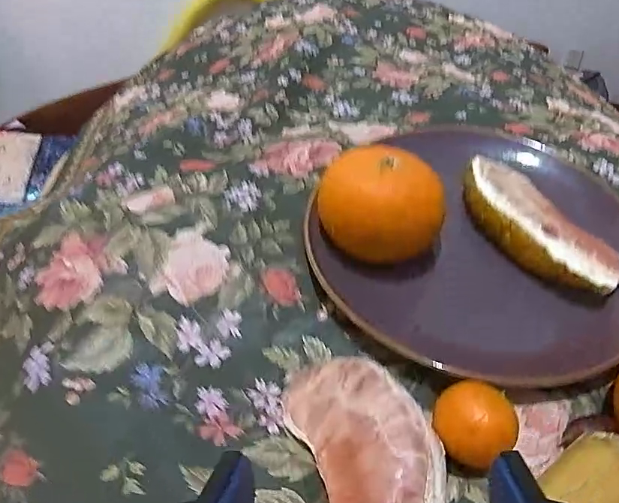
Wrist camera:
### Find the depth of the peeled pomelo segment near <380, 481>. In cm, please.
13.5 cm

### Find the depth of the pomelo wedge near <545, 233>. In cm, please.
21.2 cm

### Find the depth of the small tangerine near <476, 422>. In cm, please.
14.4 cm

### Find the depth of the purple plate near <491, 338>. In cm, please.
19.4 cm

